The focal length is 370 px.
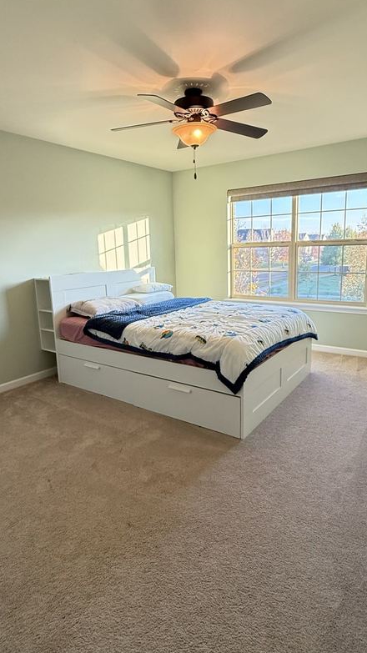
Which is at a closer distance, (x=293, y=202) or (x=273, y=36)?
(x=273, y=36)

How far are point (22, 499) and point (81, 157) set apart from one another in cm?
365

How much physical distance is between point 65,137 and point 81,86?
1308 millimetres

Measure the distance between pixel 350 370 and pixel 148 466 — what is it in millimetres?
2644

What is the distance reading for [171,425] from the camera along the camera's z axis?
2.95 meters

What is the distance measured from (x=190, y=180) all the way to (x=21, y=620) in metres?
5.28

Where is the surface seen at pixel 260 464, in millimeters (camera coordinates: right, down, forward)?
(500, 884, 2429)

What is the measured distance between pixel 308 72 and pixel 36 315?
3.35m

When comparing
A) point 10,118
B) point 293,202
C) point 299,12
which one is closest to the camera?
point 299,12

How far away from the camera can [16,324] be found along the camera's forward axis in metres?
3.86

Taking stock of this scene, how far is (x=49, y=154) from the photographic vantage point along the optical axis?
3926 millimetres

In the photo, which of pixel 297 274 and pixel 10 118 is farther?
pixel 297 274

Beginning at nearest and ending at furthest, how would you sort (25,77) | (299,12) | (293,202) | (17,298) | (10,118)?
(299,12), (25,77), (10,118), (17,298), (293,202)

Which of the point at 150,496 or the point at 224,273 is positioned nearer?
the point at 150,496

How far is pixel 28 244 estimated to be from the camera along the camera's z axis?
153 inches

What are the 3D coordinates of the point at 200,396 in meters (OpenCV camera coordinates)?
(0.13, 0.53, 2.87)

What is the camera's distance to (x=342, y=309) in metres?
4.53

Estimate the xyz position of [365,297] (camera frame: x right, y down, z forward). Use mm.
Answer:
(2197, -362, 4424)

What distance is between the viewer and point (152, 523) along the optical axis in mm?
1965

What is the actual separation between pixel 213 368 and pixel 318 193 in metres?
3.03

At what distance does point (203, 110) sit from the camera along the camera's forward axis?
8.23ft

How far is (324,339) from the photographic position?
15.6 ft

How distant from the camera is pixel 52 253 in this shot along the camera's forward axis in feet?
13.5
